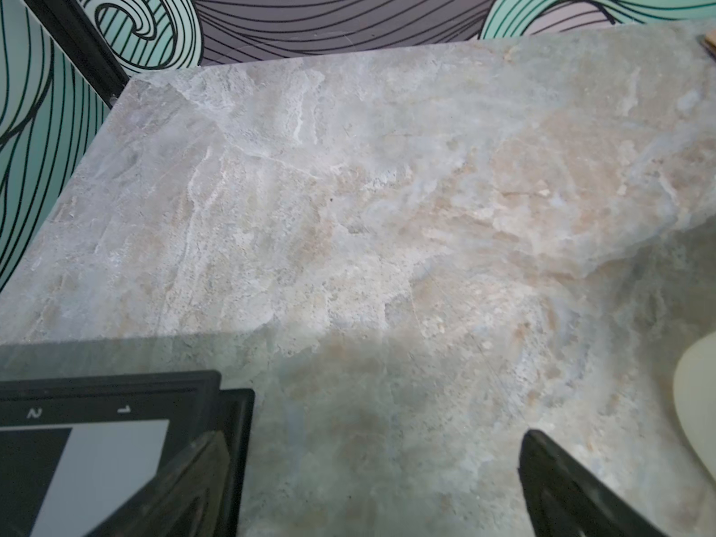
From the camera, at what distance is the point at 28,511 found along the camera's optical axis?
4.44 inches

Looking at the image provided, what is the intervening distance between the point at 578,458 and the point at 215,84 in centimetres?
41.2

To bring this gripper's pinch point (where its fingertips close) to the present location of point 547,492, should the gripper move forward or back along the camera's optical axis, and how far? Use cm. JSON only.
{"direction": "back", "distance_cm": 1.7}

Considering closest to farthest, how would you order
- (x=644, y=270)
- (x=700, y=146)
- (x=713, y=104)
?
(x=644, y=270), (x=700, y=146), (x=713, y=104)

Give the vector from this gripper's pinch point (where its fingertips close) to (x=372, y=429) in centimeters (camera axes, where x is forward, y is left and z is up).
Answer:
(5.5, -0.4, -2.4)

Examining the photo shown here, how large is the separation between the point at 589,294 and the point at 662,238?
69mm

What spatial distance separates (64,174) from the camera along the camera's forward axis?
317mm

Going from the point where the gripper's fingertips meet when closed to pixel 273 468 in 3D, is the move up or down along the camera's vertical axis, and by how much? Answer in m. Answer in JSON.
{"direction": "down", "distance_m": 0.038}

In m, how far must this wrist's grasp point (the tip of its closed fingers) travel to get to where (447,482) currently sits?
0.07

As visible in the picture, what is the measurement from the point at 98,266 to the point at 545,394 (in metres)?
0.29

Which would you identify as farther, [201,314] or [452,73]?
[452,73]

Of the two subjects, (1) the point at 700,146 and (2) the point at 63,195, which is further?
(2) the point at 63,195

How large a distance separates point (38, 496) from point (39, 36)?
1.271 ft

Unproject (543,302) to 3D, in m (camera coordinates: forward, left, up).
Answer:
(0.174, -0.109, -0.019)

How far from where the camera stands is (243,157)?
26.0cm

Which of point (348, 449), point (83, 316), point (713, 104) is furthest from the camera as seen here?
point (713, 104)

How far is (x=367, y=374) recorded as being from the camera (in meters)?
0.16

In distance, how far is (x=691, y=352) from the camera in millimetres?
152

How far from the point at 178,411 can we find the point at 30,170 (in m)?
0.31

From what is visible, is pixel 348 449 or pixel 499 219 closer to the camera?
pixel 348 449

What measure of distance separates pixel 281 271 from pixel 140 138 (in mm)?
210

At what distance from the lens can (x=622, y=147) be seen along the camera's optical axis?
22.9 centimetres

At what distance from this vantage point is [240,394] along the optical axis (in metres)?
0.16

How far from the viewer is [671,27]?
0.30 metres

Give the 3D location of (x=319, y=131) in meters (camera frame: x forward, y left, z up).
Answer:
(0.268, 0.034, 0.112)

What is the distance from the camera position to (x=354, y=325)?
0.18 meters

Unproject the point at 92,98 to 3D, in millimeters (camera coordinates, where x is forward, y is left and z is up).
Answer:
(349, 294, 177)
